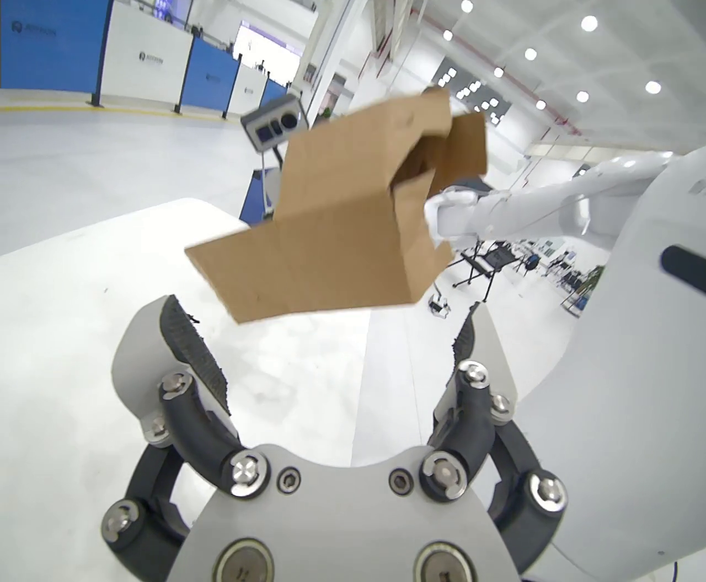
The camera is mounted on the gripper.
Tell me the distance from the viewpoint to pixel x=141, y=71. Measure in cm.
283.9 cm
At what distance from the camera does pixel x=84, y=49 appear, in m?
2.182 m
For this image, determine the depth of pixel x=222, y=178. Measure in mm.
2685 mm
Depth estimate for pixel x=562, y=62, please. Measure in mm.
3993 mm
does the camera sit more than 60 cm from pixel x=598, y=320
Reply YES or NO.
NO
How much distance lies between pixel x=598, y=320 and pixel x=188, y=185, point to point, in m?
2.733 m
